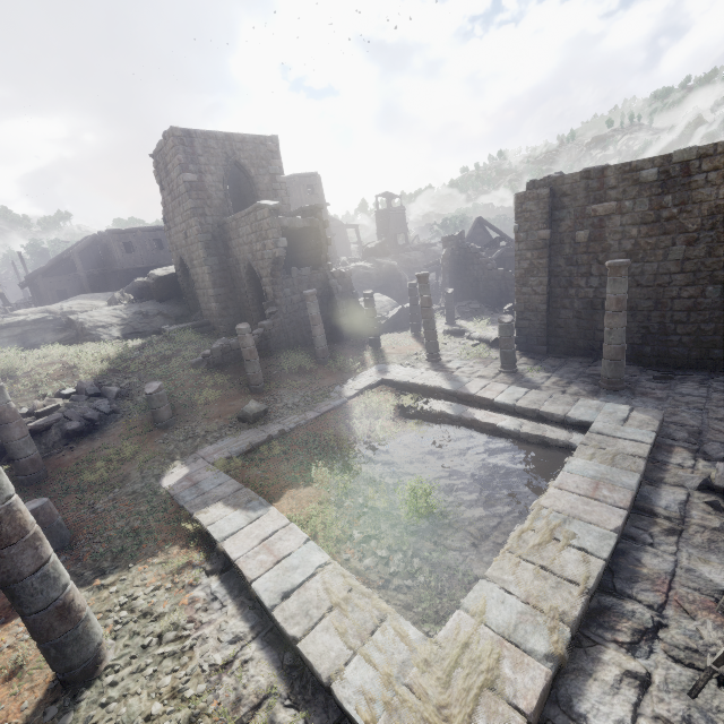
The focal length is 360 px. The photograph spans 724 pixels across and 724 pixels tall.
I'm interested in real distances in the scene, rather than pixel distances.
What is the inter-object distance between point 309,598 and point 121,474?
24.3ft

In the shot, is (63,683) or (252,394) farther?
(252,394)

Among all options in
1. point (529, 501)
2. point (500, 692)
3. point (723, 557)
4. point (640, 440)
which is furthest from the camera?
point (640, 440)

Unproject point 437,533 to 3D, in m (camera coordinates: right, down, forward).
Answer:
(1.48, 3.38, 7.14)

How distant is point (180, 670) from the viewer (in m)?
5.08

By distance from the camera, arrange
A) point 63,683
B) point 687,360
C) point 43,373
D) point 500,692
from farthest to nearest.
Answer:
point 43,373 → point 687,360 → point 63,683 → point 500,692

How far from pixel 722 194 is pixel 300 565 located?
49.3 ft

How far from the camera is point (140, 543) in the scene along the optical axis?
7469 mm

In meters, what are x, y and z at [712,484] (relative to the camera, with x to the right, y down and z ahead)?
(6.67, 2.34, 6.89)

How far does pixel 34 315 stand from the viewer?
20.7 metres

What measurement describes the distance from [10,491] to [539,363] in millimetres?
15245

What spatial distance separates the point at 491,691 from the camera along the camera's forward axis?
4176 mm

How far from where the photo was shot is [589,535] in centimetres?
588

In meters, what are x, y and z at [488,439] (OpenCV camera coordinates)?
(3.55, 2.18, 10.20)

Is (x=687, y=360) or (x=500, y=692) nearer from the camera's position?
(x=500, y=692)

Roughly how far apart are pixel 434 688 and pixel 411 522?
3.40m

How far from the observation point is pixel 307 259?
20078 millimetres

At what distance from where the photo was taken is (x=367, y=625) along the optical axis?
5027 millimetres

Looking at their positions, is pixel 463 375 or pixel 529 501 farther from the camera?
pixel 463 375

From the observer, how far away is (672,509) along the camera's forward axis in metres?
6.54

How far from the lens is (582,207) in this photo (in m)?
13.1

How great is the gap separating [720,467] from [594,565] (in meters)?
3.65

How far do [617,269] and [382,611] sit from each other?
1080cm
